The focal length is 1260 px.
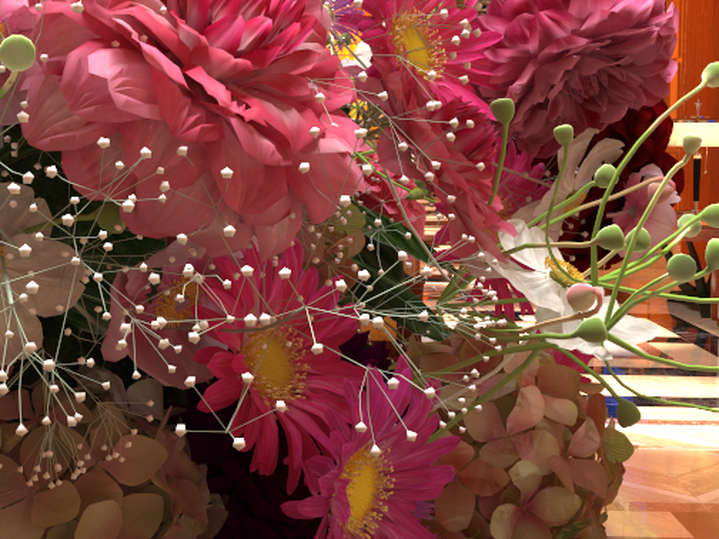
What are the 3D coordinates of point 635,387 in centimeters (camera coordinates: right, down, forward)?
(124, 52, 581)

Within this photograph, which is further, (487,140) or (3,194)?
(487,140)

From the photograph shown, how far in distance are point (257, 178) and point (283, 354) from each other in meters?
0.12

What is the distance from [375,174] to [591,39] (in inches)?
11.6

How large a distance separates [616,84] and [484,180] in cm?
11

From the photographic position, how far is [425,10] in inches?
19.7

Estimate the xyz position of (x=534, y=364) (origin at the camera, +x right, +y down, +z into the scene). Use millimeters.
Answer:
(71, 39, 527)

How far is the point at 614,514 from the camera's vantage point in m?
1.15

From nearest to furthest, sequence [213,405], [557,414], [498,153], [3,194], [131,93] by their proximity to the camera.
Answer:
[131,93] → [3,194] → [213,405] → [557,414] → [498,153]

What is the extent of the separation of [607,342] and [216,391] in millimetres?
6843

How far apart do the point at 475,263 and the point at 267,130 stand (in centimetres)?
14

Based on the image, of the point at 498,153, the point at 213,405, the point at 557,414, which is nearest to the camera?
the point at 213,405

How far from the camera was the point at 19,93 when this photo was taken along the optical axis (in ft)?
1.19

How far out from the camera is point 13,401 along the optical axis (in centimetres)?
42

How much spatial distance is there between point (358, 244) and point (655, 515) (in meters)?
0.71

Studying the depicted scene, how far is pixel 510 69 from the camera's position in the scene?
0.51m

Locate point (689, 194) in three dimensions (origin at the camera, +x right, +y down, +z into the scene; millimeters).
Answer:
(2896, -665, 11247)

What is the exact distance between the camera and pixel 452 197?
405mm

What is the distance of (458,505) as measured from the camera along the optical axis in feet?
1.66

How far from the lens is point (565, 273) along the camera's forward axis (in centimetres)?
45

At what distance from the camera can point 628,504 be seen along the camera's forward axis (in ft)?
3.87

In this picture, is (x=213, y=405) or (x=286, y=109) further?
(x=213, y=405)

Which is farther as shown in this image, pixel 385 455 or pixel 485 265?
pixel 485 265
